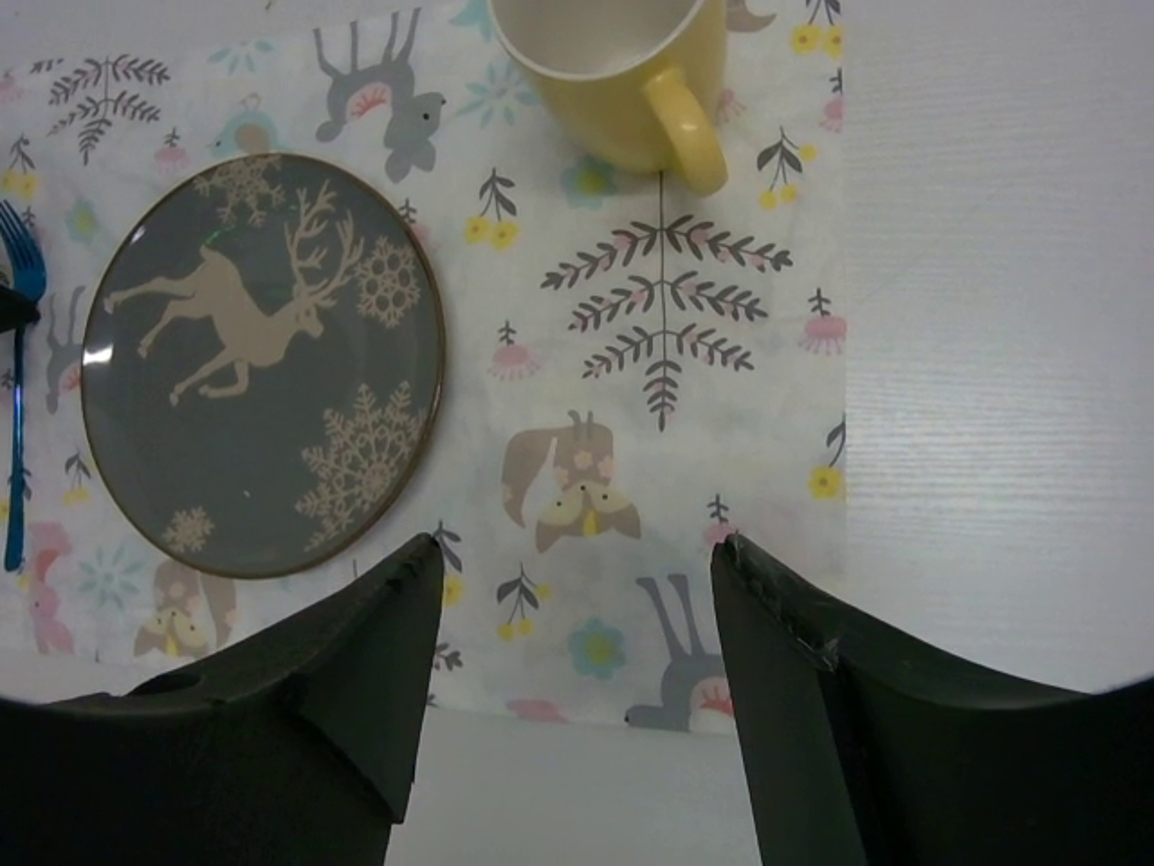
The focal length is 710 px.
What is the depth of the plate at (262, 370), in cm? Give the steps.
Real size ≈ 21.1 cm
Edge pixels: (263, 156), (263, 576)
Apparent size = 576 − 156 = 420 px
Depth = focal length × real size ÷ apparent size = 710 × 21.1 ÷ 420 = 35.7 cm
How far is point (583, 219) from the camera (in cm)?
33.0
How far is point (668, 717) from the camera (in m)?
0.31
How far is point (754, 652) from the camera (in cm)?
11.6
